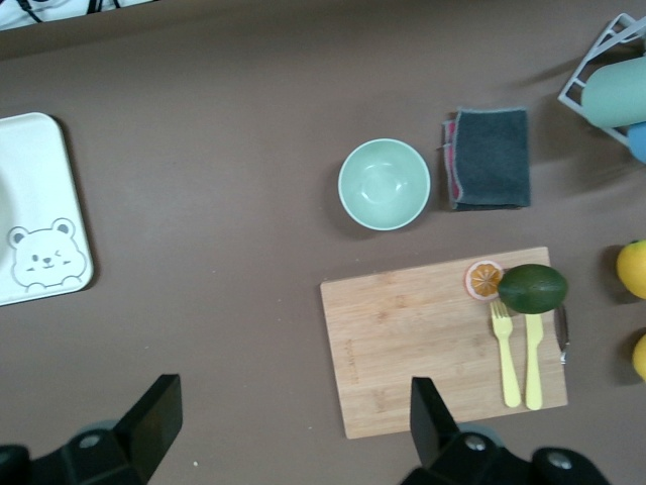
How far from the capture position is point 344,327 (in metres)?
0.566

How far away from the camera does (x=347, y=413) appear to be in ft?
1.889

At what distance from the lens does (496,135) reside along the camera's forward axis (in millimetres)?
543

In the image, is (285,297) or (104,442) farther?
(285,297)

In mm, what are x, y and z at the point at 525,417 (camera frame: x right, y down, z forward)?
(298, 259, 578)

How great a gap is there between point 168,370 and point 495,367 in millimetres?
488

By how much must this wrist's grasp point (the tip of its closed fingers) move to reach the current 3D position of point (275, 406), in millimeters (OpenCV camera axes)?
(-66, 187, 428)

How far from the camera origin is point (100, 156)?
57.8 centimetres

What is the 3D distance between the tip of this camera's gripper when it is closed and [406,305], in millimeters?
418

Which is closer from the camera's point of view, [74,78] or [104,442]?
[104,442]

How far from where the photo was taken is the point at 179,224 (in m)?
0.580

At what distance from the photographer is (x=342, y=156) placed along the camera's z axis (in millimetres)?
566

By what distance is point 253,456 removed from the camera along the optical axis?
59.8 cm

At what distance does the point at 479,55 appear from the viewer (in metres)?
0.551

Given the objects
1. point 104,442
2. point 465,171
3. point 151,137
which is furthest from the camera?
point 151,137

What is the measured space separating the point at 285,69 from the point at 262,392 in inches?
18.88

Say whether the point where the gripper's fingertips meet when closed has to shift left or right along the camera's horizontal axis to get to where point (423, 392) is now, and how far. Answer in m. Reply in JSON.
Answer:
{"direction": "right", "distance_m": 0.044}

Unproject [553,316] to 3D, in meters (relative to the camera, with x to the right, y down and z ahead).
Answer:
(0.331, 0.105, 0.563)

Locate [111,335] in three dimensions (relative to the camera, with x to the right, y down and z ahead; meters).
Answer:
(-0.328, 0.140, 0.594)

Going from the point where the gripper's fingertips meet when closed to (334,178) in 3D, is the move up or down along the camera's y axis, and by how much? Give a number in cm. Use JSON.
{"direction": "up", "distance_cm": 15.5}

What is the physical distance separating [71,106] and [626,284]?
84.0 centimetres

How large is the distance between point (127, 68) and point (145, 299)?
0.343 metres

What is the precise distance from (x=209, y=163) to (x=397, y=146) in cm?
27.1

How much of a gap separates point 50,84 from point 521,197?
70.1 centimetres

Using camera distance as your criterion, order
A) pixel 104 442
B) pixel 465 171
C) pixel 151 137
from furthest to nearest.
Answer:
pixel 151 137, pixel 465 171, pixel 104 442

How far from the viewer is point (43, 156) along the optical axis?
1.890 ft
